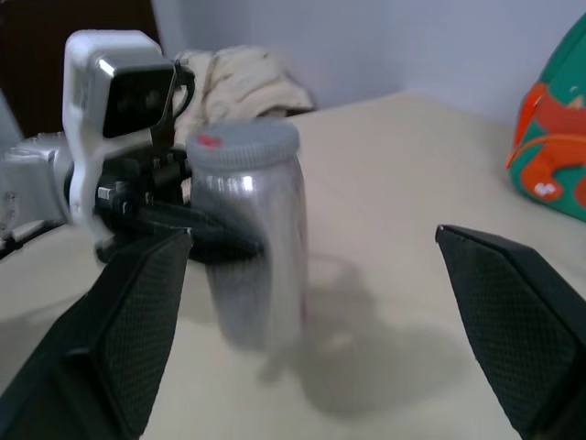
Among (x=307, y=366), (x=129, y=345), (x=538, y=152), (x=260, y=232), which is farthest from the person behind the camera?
(x=538, y=152)

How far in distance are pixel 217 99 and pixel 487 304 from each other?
1126 millimetres

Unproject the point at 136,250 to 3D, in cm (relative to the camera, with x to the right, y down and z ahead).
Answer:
(-3.3, 0.7, 7.9)

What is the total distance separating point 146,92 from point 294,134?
0.08m

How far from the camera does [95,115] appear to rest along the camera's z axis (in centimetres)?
17.7

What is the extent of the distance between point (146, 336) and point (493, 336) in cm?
7.2

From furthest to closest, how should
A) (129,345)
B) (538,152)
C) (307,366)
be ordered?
(538,152) → (307,366) → (129,345)

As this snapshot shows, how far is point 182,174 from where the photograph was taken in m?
0.22

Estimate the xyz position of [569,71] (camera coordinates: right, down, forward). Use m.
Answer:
(0.290, -0.153, 0.369)

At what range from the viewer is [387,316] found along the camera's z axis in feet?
0.97

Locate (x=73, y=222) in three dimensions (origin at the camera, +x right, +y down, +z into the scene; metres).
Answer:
(-0.129, 0.001, 0.218)

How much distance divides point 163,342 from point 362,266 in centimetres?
28.4

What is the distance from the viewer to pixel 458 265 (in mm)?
93

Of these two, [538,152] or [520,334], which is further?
[538,152]

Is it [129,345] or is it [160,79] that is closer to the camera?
[129,345]

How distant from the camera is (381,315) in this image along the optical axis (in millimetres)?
298

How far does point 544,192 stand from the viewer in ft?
1.33

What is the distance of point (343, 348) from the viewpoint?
10.80 inches

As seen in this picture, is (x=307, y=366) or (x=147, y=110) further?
(x=307, y=366)

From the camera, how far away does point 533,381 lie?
0.212 feet

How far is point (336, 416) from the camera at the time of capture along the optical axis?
23.4cm

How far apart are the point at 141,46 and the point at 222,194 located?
0.09 meters

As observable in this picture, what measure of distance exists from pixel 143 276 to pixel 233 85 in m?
1.10
